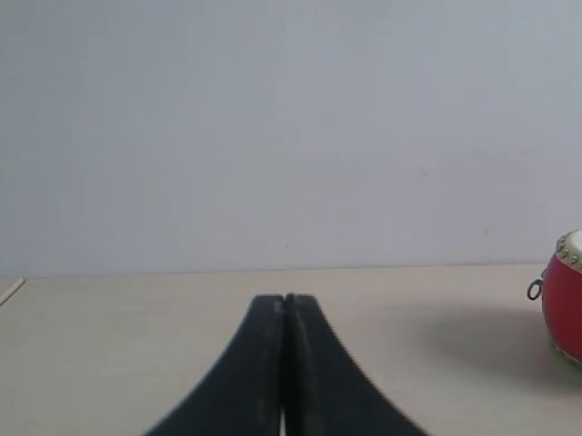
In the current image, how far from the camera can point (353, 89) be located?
60.6cm

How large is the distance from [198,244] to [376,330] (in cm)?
24.8

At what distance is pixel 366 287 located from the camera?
2.169 feet

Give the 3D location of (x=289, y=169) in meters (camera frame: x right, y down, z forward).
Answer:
(-0.001, -0.057, 0.645)

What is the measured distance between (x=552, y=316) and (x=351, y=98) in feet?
0.975

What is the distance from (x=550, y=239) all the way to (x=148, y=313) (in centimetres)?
49.1

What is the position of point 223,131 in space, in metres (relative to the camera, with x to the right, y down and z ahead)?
(-0.078, -0.099, 0.625)

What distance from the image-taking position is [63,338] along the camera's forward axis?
0.587 metres

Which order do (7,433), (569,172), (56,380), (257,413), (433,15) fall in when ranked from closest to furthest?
(257,413)
(7,433)
(56,380)
(433,15)
(569,172)

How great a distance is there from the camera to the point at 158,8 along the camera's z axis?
56.7 cm

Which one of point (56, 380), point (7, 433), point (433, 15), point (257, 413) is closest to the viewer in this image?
point (257, 413)

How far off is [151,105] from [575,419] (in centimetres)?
50.3

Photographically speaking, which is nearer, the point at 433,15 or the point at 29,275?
the point at 433,15

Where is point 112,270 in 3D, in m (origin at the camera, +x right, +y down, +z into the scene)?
(-0.227, 0.067, 0.703)

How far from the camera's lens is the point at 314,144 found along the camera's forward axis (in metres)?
0.632

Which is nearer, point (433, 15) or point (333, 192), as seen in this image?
point (433, 15)

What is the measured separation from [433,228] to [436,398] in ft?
0.835

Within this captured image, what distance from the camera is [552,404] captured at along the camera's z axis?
462mm

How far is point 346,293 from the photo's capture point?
0.652 m

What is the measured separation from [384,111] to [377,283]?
0.207m

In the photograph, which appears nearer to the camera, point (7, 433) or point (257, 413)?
point (257, 413)

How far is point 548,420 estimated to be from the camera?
443 mm

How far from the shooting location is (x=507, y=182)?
655mm
